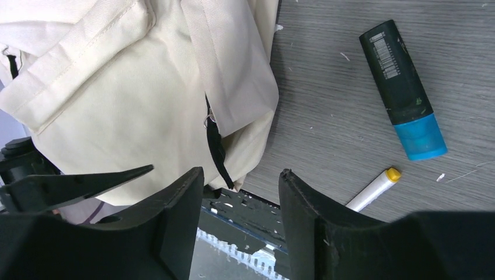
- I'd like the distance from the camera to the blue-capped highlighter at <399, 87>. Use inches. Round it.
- 7 inches
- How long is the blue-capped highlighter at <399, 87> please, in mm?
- 104 millimetres
